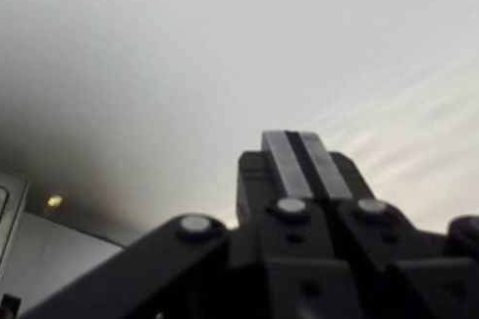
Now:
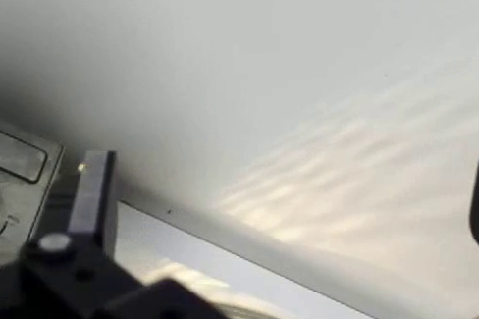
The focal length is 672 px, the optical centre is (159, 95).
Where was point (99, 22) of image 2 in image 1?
[59, 32]
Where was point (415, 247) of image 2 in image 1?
hidden
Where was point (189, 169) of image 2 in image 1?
[177, 196]
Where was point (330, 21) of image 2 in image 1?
[334, 15]
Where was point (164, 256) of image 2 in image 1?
hidden
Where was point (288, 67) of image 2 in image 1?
[286, 72]
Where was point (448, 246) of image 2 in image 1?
out of view
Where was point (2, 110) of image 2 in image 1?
out of view
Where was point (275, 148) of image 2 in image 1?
hidden
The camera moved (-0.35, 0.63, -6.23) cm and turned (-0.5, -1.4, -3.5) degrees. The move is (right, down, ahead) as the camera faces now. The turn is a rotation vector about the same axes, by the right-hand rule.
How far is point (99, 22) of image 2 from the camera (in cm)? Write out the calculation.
Same point in image 1: (59, 32)
Lens distortion: small
With the camera's turn undone = (59, 32) rotated by (0.5, 1.4, 3.5) degrees = (80, 21)
Parallax in x = 80 - 99 = -19 px
Pixels from centre = 80 - 159 = -79 px
Depth = (focal length * move right - pixels from centre * move ahead) / parallax = (672 * (-0.35) - (-79) * (-6.23)) / (-19) = (-235.2 - 492.17) / (-19) = -727.37 / (-19) = 38.3 cm
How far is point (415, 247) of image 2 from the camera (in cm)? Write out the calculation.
Same point in image 1: hidden, so can't triangulate
Depth ~ 47.5 cm
